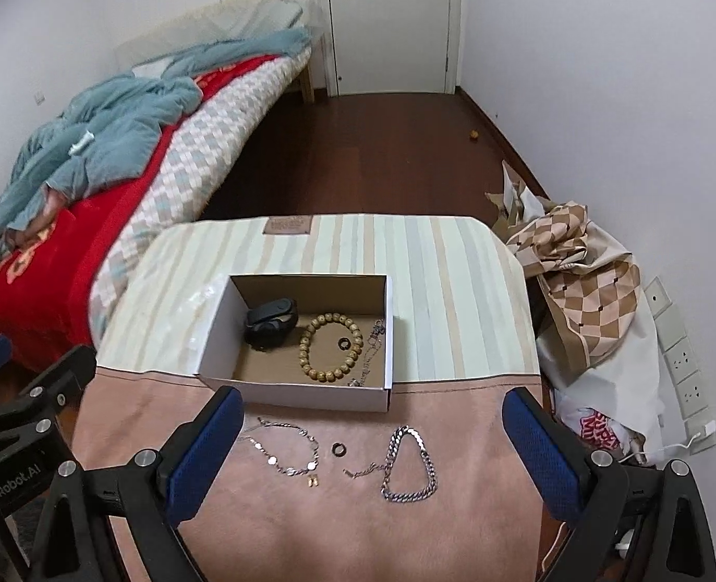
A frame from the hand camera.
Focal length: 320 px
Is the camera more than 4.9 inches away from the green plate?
I don't see the green plate anywhere in the frame.
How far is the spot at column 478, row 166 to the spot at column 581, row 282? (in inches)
35.8 inches
